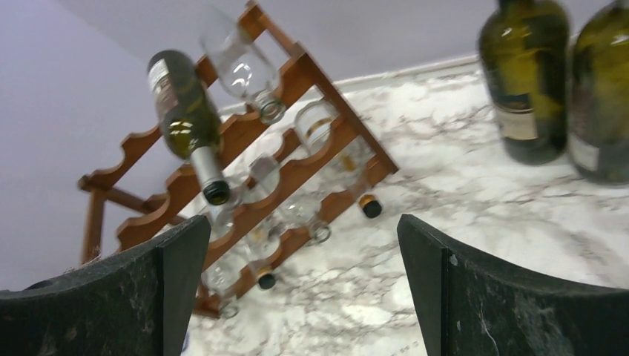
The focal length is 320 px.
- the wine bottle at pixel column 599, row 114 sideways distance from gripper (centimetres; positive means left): -25.2
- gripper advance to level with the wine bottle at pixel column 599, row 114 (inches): 5.5
